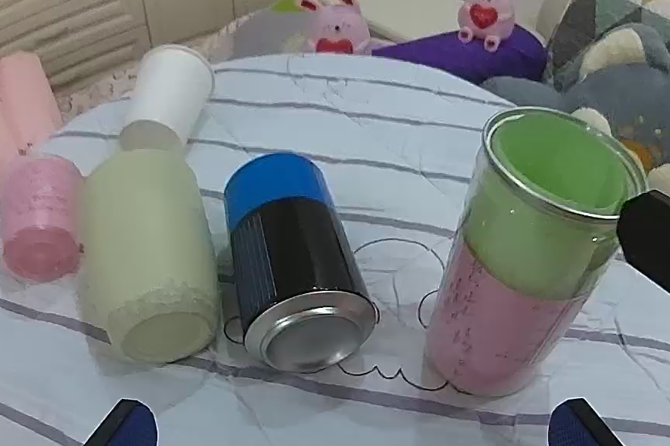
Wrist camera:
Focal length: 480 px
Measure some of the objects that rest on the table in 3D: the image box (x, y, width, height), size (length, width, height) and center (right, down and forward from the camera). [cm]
1. black and blue can: [224, 153, 153, 219], [10.9, 5.9, 5.7], [-2.4, 2.2, 25.3] cm

